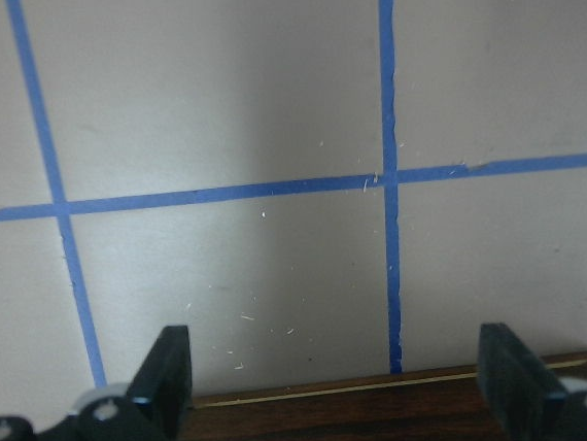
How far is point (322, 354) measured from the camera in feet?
1.261

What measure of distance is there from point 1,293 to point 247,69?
253 mm

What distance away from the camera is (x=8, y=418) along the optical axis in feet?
0.320

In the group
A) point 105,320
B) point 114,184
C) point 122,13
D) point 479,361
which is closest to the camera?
point 479,361

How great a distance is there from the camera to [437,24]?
31.4 cm

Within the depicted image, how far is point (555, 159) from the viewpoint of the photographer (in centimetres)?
34.0

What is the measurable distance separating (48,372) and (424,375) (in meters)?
0.300

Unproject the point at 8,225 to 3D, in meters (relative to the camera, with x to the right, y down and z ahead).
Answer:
(-0.209, 0.003, 0.355)

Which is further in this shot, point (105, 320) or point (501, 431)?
point (105, 320)

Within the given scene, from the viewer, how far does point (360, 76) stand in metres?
0.324

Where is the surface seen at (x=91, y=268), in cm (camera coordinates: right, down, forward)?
(-15.2, 3.6, 36.5)

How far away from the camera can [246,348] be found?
38.3cm

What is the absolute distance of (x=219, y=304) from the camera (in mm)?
372

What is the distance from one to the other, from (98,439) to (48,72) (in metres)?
0.301

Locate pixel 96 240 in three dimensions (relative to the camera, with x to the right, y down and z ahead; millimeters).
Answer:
(-146, 15, 358)

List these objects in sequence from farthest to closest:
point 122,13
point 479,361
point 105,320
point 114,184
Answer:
point 105,320, point 114,184, point 122,13, point 479,361

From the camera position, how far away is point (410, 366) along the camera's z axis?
0.387m

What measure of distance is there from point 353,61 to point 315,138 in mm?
57

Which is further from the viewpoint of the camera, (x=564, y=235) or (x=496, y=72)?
(x=564, y=235)

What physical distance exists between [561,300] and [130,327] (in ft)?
1.103

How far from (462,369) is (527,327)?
0.061 metres

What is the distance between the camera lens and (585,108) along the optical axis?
12.98 inches

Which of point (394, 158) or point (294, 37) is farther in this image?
point (394, 158)
